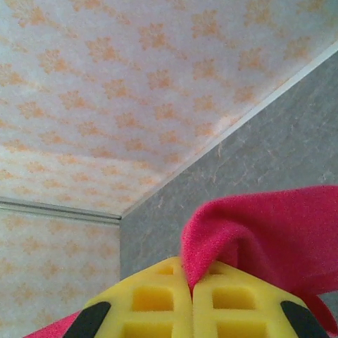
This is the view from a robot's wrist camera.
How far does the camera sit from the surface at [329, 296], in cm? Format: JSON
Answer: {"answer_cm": 40.1}
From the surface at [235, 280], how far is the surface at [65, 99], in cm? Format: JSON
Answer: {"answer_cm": 59.3}
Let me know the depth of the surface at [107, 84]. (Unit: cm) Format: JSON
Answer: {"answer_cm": 56.6}
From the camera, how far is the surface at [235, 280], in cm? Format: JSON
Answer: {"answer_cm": 7.2}
